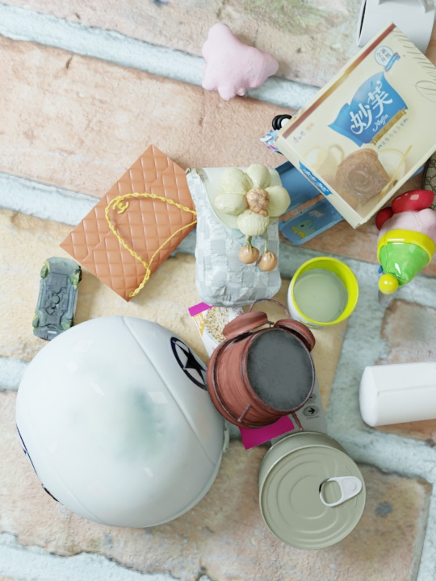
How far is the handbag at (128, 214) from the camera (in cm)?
93.7
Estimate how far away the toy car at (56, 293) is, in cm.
92.5
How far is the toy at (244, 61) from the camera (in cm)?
97.4
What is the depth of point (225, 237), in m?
0.839
